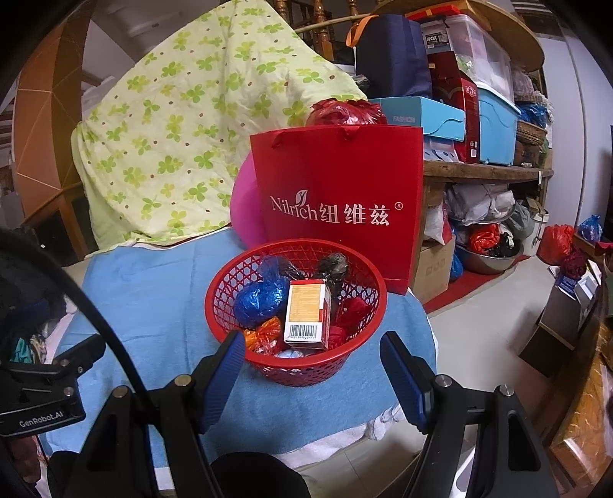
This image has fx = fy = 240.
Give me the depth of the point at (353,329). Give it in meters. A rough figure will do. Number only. 0.32
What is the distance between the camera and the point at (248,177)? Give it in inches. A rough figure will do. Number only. 26
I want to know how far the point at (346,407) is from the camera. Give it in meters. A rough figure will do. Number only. 0.32
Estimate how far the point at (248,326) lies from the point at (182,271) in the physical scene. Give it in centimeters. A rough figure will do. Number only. 43
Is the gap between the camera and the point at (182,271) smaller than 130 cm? yes
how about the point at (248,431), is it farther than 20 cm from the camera yes
